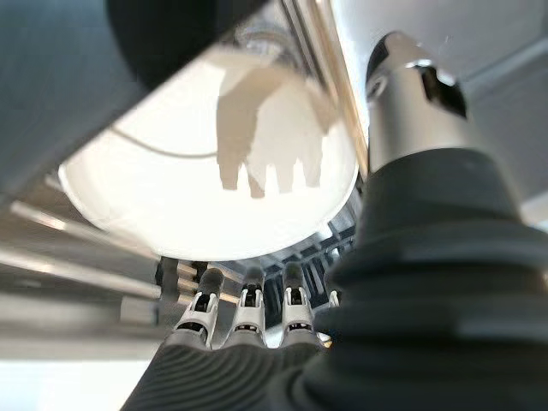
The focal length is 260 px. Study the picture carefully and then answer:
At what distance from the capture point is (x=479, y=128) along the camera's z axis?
32.8 cm

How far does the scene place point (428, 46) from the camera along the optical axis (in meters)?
0.33

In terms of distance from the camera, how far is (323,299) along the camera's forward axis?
0.32m

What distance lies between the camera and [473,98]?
34.6cm

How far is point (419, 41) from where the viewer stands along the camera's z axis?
12.90 inches
